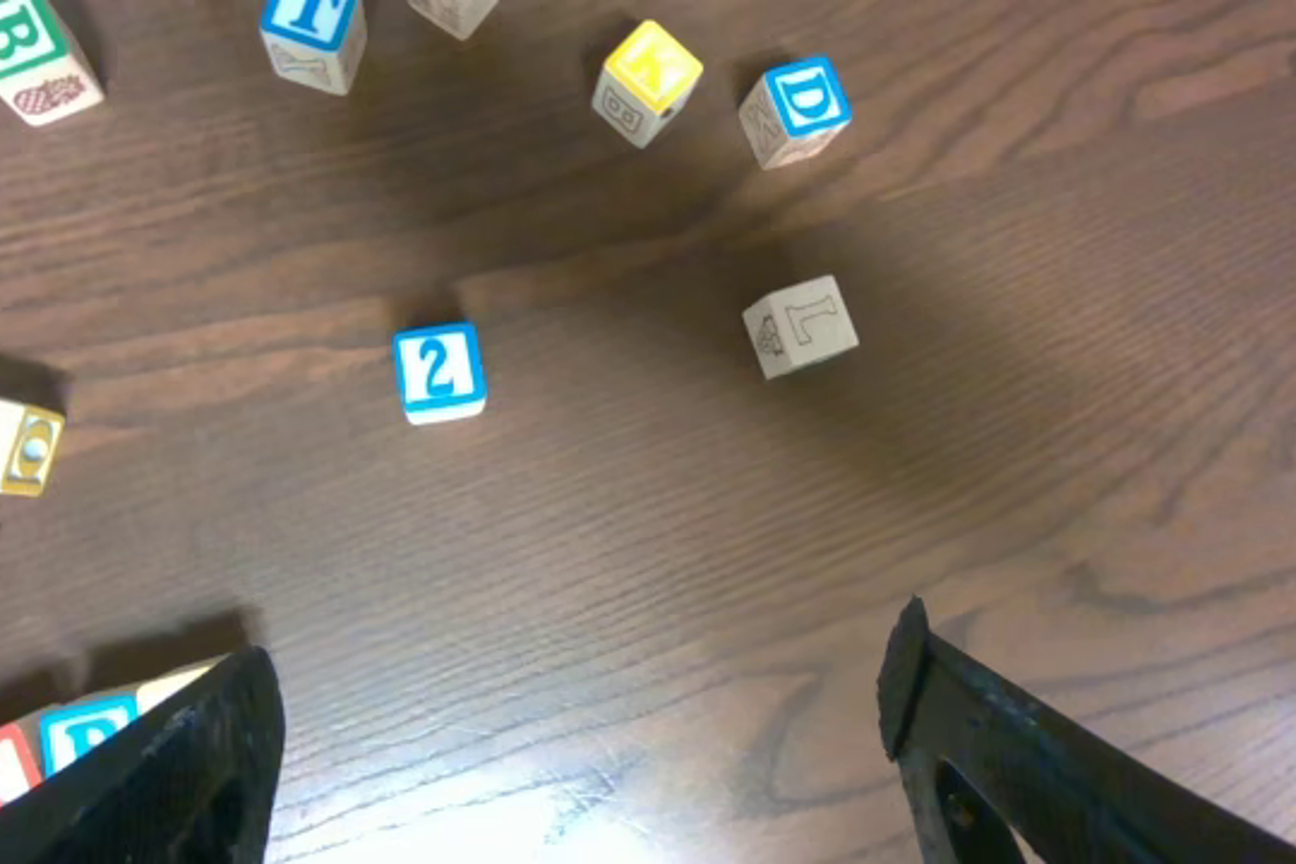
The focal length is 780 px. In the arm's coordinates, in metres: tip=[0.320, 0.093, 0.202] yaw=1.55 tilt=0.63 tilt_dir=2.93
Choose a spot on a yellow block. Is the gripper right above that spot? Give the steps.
Yellow block: pixel (651, 63)
Spot straight below the gripper: (498, 620)
Offset right in the image ≈ 0.054 m
Offset up in the image ≈ 0.215 m
Image right, in the arm's axes = (cos(yaw), sin(yaw)) = (cos(1.55), sin(1.55)) = (0.021, 1.000)
Image up, in the arm's axes = (-sin(yaw), cos(yaw)) = (-1.000, 0.021)
Move = offset right · image right + offset up · image up = 0.054 · (0.021, 1.000) + 0.215 · (-1.000, 0.021) = (-0.214, 0.059) m
New position = tip + move = (0.320, 0.093) + (-0.214, 0.059) = (0.106, 0.152) m
Distance to move = √((-0.214)² + 0.059²) = 0.222 m
Lined up (within 0.02 m)? 0.222 ≥ 0.02, so no
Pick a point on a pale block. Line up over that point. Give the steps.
Pale block: pixel (315, 58)
Spot straight below the gripper: (498, 620)
Offset right in the image ≈ -0.075 m
Offset up in the image ≈ 0.208 m
Image right, in the arm's axes = (cos(yaw), sin(yaw)) = (cos(1.55), sin(1.55)) = (0.021, 1.000)
Image up, in the arm's axes = (-sin(yaw), cos(yaw)) = (-1.000, 0.021)
Move = offset right · image right + offset up · image up = -0.075 · (0.021, 1.000) + 0.208 · (-1.000, 0.021) = (-0.210, -0.071) m
New position = tip + move = (0.320, 0.093) + (-0.210, -0.071) = (0.110, 0.022) m
Distance to move = √((-0.210)² + (-0.071)²) = 0.222 m
Lined up before moving (within 0.02 m)? 0.222 ≥ 0.02, so no
